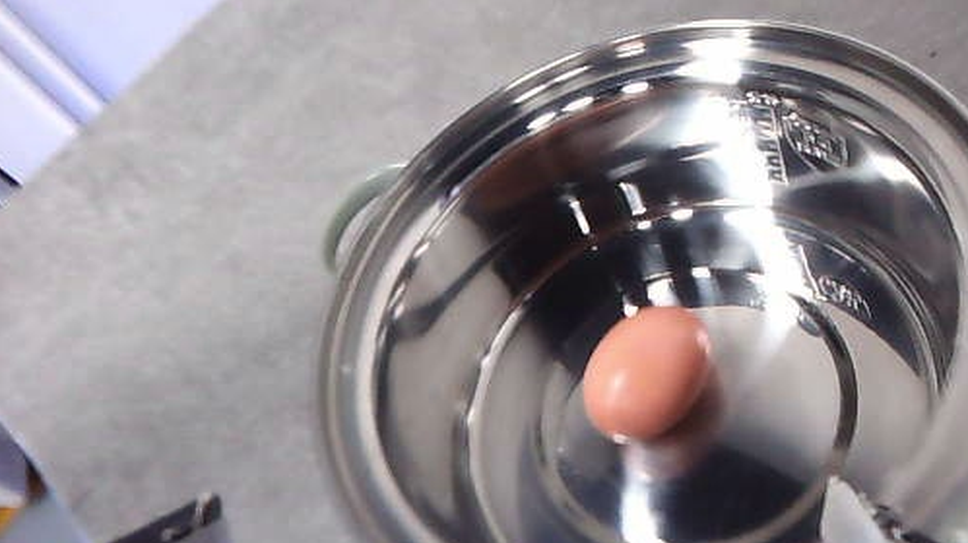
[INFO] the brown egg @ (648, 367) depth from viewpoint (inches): 12.7
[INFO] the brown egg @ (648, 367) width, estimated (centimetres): 5.6
